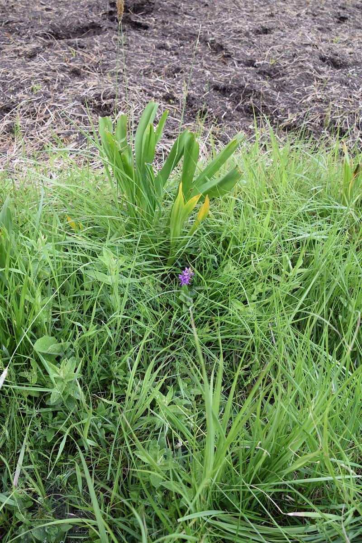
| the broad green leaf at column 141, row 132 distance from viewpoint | 1.09 m |
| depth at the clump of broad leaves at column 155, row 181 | 1.07 m |
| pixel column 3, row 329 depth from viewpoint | 0.85 m |
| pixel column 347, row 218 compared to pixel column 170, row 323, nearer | Pixel column 170, row 323 |
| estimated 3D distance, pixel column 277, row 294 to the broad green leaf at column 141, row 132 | 0.53 m |
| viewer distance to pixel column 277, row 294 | 0.99 m |
